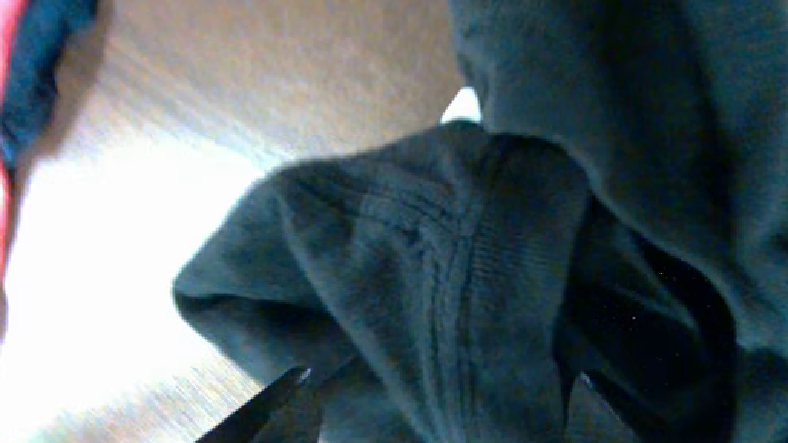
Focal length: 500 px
<question>How far is the black garment at (60, 9) from the fingertips, broken down into sideways, up-down and forward-back?</question>
<answer>For the jaws to reach the black garment at (60, 9), they need to travel 21.5 cm to the left, 6.0 cm up and 22.4 cm forward.</answer>
